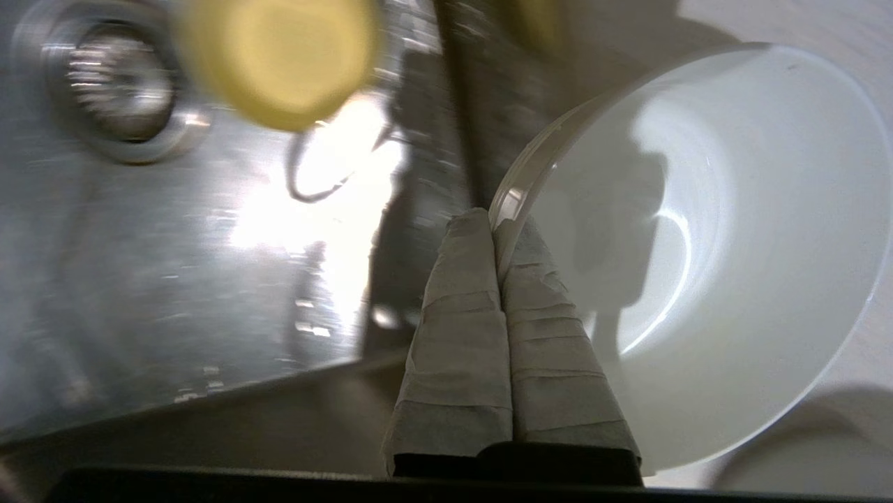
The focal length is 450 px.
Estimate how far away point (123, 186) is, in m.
0.349
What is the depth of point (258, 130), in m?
0.349
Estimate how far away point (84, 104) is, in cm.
32.9
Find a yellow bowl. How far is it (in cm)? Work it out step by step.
Position in the image: (275, 60)
Endpoints: (188, 66), (374, 66)
Size in pixels = 374 - 188 = 186 px
True size ≈ 13.7 cm
Depth = focal length · true size / size in pixels = 450 · 13.7 / 186 = 33.1 cm
